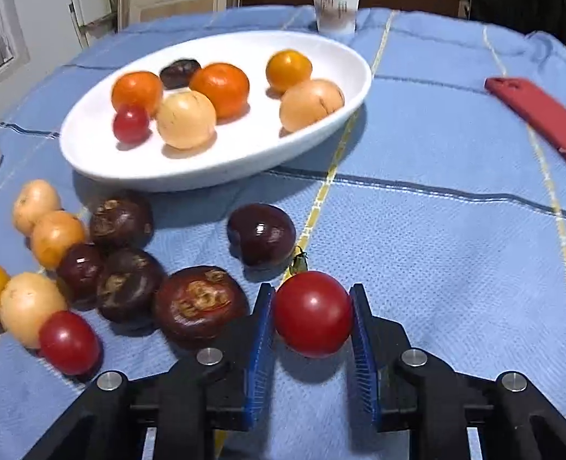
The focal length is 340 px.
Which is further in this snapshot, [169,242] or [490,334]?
[169,242]

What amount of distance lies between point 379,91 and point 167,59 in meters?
0.228

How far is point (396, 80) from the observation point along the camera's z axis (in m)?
0.291

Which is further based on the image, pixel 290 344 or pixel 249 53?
pixel 249 53

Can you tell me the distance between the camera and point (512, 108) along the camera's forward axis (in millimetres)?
248

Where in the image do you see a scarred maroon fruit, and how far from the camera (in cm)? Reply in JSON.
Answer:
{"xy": [201, 301], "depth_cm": 13.2}

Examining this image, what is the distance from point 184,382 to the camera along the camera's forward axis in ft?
0.240

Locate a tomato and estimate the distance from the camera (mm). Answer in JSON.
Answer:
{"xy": [314, 313], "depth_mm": 109}

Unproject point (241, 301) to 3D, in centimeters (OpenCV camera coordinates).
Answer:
(-1.8, 3.0, 13.7)

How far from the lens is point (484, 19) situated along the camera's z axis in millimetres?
826

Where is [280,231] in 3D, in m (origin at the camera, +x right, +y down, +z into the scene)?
(-0.001, 0.001, 0.154)

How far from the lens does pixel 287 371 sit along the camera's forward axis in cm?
13.1

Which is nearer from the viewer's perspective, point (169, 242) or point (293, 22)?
point (169, 242)

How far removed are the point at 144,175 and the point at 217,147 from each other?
0.074 m

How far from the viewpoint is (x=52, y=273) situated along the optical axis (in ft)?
0.576

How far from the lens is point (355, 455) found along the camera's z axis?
103mm

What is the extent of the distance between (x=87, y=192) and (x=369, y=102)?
0.789ft

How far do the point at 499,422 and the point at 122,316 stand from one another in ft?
0.477

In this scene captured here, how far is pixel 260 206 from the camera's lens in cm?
16.1
